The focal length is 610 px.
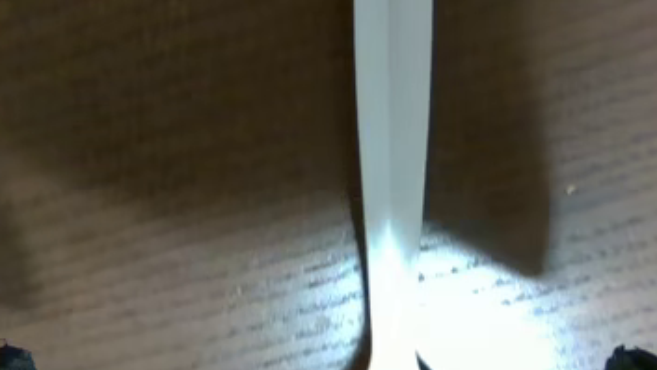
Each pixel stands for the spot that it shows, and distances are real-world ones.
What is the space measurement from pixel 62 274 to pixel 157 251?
0.018 meters

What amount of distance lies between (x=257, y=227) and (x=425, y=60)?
0.132ft

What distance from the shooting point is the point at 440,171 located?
105 millimetres

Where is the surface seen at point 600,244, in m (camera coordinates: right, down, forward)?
(0.050, 0.011, 0.112)

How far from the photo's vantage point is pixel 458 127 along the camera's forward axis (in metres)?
0.102

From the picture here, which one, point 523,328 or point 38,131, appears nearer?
point 38,131

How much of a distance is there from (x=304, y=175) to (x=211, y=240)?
0.066 ft

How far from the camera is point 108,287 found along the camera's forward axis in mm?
108

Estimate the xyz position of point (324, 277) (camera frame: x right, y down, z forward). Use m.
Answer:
(-0.001, 0.017, 0.110)

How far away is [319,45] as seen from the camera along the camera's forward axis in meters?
0.096

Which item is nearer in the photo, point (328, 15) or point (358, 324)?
point (328, 15)

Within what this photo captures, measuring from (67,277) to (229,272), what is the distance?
29 millimetres

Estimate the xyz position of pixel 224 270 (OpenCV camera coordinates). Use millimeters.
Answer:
(-19, 15, 108)

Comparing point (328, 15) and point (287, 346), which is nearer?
point (328, 15)

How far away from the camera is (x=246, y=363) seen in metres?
0.115

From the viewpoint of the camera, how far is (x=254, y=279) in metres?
0.109

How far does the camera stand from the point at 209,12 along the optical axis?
9.3cm

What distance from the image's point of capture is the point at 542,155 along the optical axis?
0.344 feet

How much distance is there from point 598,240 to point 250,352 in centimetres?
6.8

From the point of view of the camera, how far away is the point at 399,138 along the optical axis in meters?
0.098
